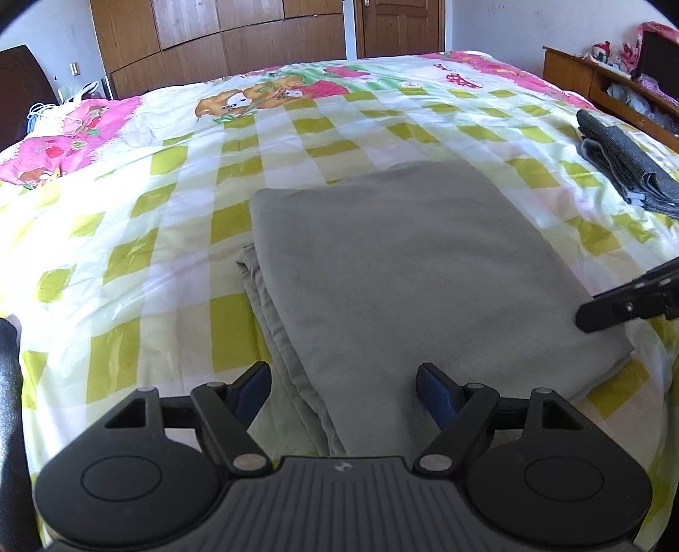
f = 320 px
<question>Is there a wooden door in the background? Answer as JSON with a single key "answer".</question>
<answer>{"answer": "yes"}</answer>
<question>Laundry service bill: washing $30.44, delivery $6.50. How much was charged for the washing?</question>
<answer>$30.44</answer>
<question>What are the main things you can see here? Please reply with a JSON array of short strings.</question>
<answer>["folded grey cloth", "checked bedspread", "black gripper", "dark folded fabric", "wooden door", "wooden furniture"]</answer>
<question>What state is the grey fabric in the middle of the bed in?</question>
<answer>The grey fabric is folded and lying flat.</answer>
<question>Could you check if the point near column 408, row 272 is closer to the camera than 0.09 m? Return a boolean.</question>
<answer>false</answer>
